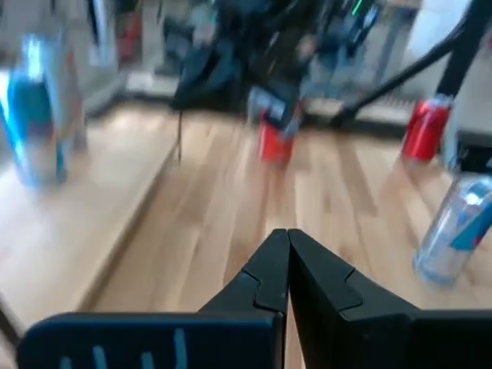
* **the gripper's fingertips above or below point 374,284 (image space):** above
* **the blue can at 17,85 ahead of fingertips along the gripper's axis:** 10.2 inches
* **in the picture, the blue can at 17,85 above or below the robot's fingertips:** above
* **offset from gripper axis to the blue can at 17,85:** 10.3 inches left, 1.5 inches up
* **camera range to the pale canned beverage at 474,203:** 13.4 inches
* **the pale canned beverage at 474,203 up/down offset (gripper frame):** 3.0 inches down
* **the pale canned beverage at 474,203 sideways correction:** 8.3 inches right
